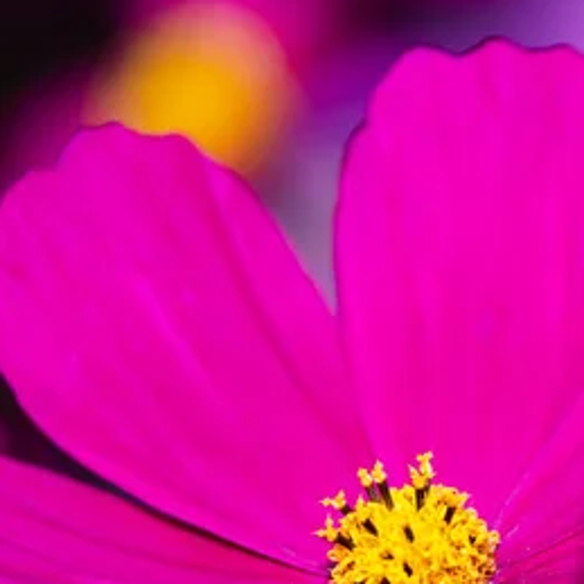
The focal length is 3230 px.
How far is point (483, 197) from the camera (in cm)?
20.5
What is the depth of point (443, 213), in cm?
20.7
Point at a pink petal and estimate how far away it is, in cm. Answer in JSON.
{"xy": [490, 253], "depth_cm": 20.7}
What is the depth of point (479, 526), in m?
0.21
